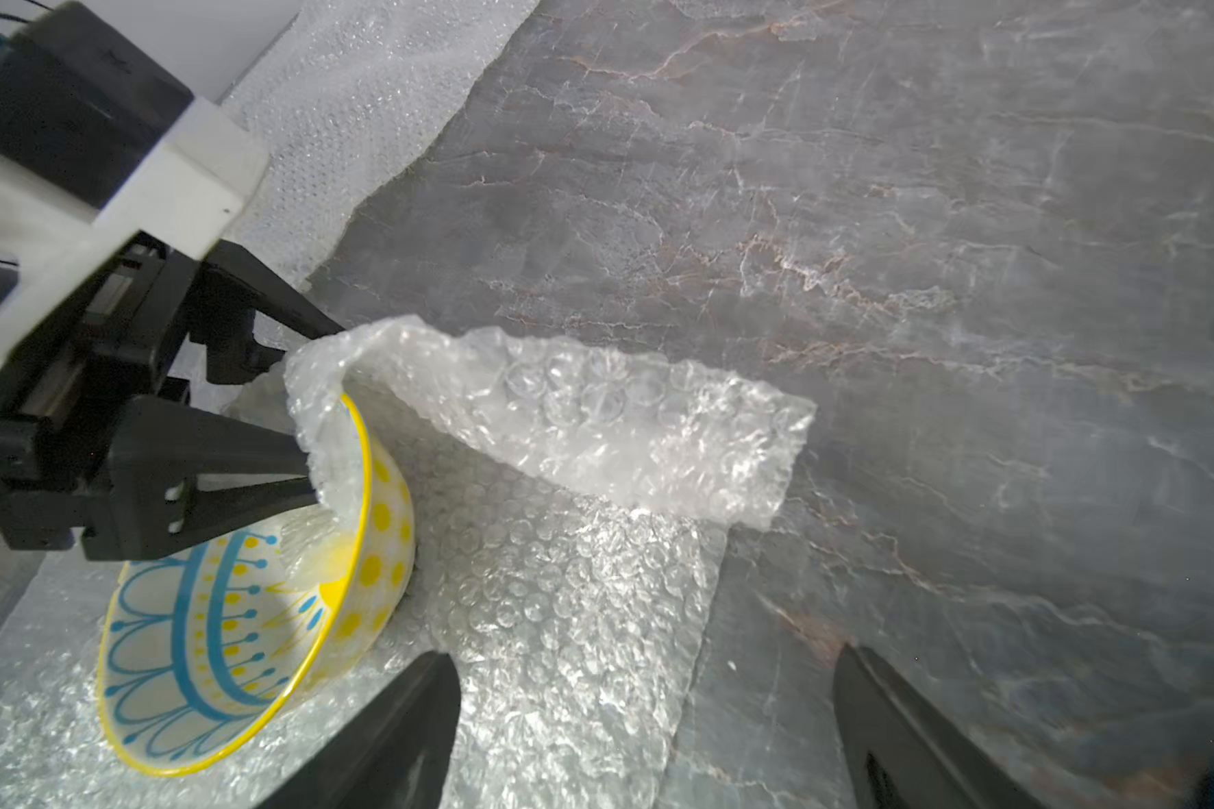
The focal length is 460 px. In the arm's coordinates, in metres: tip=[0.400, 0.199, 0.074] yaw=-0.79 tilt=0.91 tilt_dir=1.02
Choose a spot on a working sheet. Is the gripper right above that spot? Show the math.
Working sheet: at (569, 605)
Spot straight below the gripper: (704, 655)
Offset right in the image ≈ -0.050 m
Offset up in the image ≈ 0.015 m
Image right, in the arm's axes = (cos(yaw), sin(yaw)) = (cos(-0.79), sin(-0.79)) = (0.704, -0.710)
Image up, in the arm's axes = (-sin(yaw), cos(yaw)) = (0.710, 0.704)
Move = offset right × image right + offset up × image up = -0.050 × (0.704, -0.710) + 0.015 × (0.710, 0.704) = (-0.025, 0.046) m
Target = tip + move = (0.400, 0.199) + (-0.025, 0.046) = (0.375, 0.245) m
Distance to move = √((-0.025)² + 0.046²) = 0.052 m
Lined up (within 0.02 m)? 0.052 ≥ 0.02, so no
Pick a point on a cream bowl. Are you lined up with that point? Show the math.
Cream bowl: at (235, 641)
Spot straight below the gripper: (704, 655)
Offset right in the image ≈ -0.183 m
Offset up in the image ≈ 0.001 m
Image right, in the arm's axes = (cos(yaw), sin(yaw)) = (cos(-0.79), sin(-0.79)) = (0.704, -0.710)
Image up, in the arm's axes = (-sin(yaw), cos(yaw)) = (0.710, 0.704)
Move = offset right × image right + offset up × image up = -0.183 × (0.704, -0.710) + 0.001 × (0.710, 0.704) = (-0.128, 0.131) m
Target = tip + move = (0.400, 0.199) + (-0.128, 0.131) = (0.272, 0.330) m
Distance to move = √((-0.128)² + 0.131²) = 0.183 m
Lined up (within 0.02 m)? 0.183 ≥ 0.02, so no
